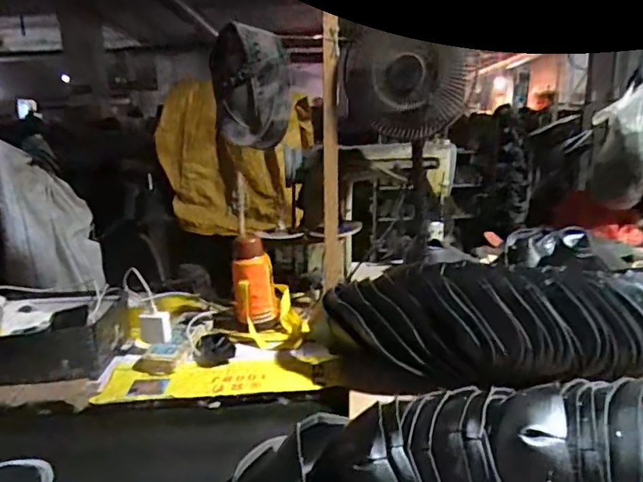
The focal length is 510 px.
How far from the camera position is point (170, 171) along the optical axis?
262.3 cm

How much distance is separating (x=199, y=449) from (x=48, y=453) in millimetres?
244

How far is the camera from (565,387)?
0.51 meters

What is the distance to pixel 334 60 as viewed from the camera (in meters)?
1.09

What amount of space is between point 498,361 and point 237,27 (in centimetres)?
84.0

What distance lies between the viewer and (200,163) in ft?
8.74

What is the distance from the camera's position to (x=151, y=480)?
85.5 centimetres

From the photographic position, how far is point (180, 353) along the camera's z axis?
0.99m

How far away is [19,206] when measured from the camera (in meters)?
1.72

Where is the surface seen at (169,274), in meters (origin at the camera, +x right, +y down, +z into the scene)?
(-0.778, 0.172, 2.631)

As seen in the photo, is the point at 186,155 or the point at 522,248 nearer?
the point at 522,248

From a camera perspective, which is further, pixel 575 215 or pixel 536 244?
pixel 575 215

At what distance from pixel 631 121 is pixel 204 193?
6.408 feet

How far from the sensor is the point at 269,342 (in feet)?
3.48

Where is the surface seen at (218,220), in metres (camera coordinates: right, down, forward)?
(-0.511, -0.104, 2.564)

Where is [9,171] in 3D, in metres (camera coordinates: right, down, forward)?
(-1.023, -0.229, 1.685)

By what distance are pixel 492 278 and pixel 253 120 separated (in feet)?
1.94

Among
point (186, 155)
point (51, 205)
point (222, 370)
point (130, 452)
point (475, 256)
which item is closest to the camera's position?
point (130, 452)

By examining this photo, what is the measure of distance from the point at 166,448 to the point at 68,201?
52.34 inches

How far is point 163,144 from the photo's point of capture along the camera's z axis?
100.36 inches

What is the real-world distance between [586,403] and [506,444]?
0.09 metres

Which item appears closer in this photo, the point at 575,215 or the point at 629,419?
the point at 629,419

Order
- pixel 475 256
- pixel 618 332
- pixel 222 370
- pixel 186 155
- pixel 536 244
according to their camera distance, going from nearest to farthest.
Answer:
pixel 618 332, pixel 222 370, pixel 536 244, pixel 475 256, pixel 186 155
